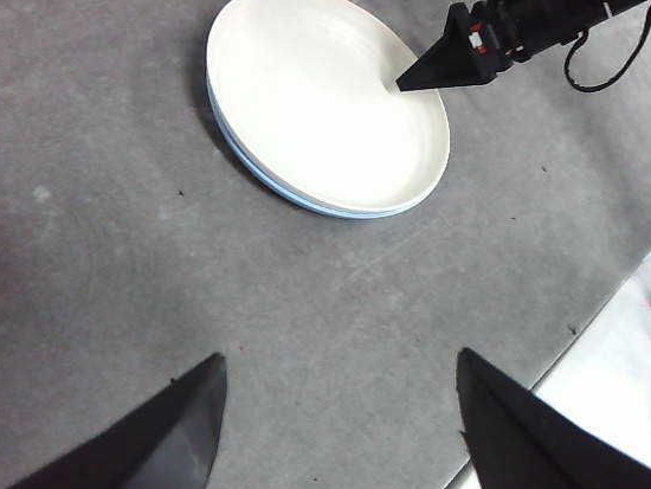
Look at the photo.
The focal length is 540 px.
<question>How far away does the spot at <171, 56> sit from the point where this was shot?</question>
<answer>~40.5 centimetres.</answer>
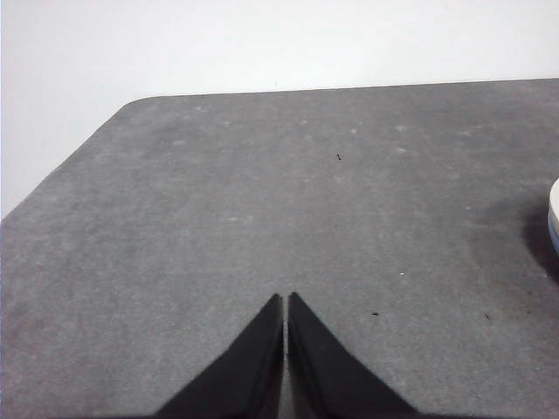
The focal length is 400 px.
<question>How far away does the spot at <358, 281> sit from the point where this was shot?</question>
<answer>~29.7 centimetres.</answer>
